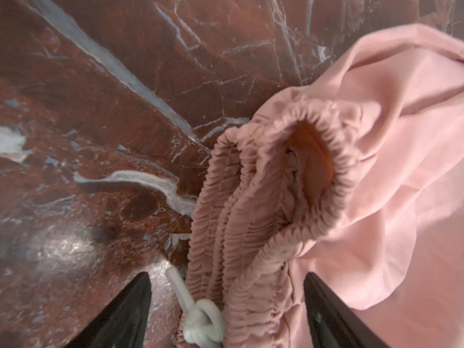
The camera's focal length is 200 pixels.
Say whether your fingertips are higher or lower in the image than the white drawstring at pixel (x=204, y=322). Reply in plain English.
In the image, the fingertips appear higher than the white drawstring at pixel (x=204, y=322).

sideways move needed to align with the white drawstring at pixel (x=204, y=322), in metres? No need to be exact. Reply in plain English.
The lateral move that lines the hand up with the white drawstring at pixel (x=204, y=322) is 0.01 m left.

